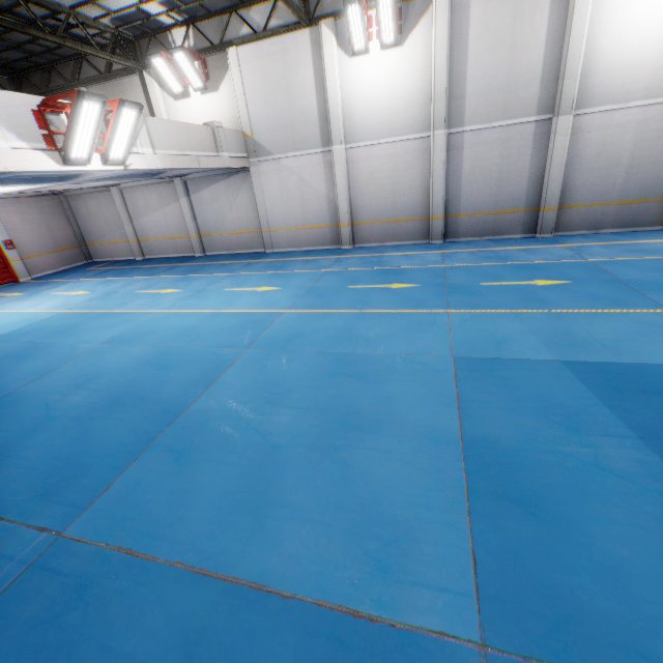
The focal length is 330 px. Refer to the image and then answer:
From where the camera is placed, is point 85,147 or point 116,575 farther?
point 85,147

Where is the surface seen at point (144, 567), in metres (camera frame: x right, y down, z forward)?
(-1.71, 2.15, 3.03)

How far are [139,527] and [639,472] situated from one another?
5104 mm

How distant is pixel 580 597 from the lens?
2469mm

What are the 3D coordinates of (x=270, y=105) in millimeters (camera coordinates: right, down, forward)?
(-2472, -9234, 13523)

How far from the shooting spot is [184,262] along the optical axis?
16.3 m

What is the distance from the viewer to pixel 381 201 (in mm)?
14000

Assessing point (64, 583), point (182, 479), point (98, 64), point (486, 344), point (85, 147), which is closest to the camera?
point (64, 583)

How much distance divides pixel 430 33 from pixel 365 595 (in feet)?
50.2

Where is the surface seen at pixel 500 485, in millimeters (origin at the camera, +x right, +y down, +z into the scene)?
(1727, 1569, 3381)

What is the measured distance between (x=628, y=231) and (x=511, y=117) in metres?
6.02

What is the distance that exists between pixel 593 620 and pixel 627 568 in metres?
0.57

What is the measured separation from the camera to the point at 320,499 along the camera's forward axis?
3.46 m

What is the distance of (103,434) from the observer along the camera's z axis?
4.84 metres

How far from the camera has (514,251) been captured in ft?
37.7

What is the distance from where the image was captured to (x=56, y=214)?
59.5 feet

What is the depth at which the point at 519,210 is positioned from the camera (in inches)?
505

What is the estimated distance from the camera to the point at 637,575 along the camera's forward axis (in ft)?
8.38

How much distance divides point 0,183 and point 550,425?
1376 cm

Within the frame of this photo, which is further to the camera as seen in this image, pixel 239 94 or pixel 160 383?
pixel 239 94

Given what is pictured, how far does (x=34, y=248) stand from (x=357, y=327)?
19.3m

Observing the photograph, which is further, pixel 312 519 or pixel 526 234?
pixel 526 234

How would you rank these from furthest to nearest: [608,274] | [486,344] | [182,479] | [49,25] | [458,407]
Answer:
[49,25] > [608,274] > [486,344] > [458,407] > [182,479]
